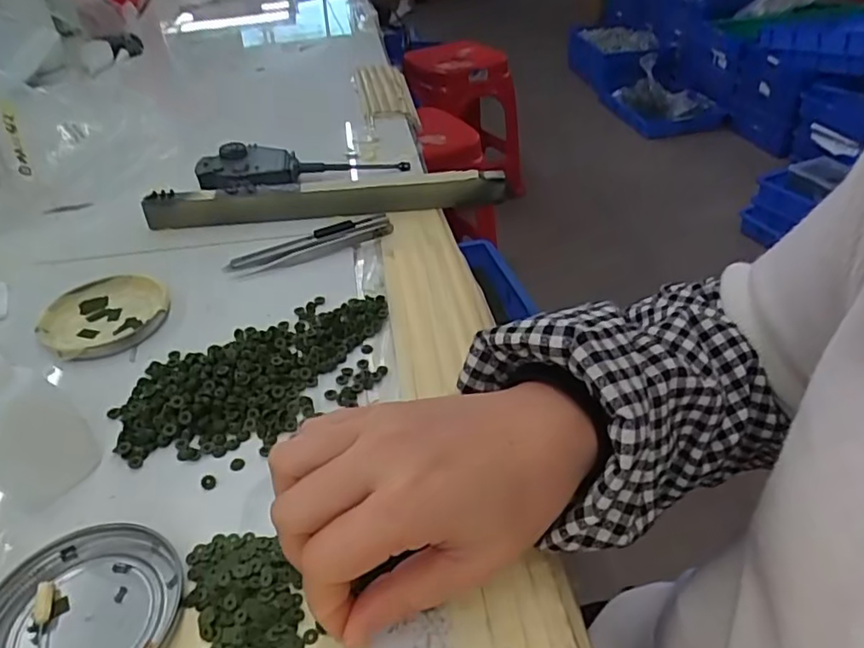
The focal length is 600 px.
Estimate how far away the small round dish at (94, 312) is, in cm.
40.5
